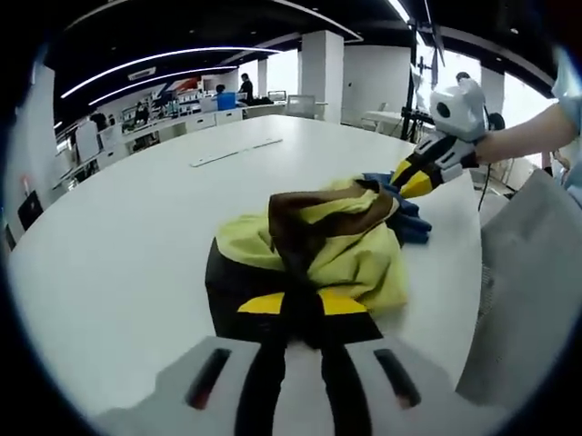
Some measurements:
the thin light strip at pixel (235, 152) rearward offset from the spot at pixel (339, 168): 89 millimetres
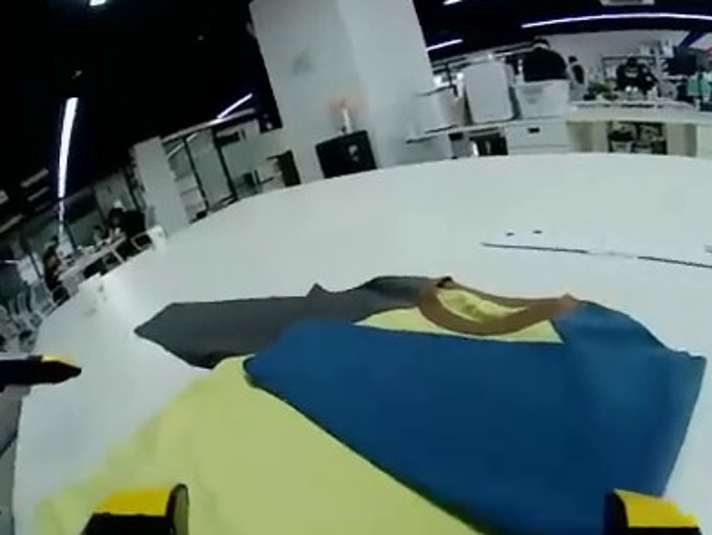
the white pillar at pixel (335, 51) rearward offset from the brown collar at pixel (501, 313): 2249 millimetres
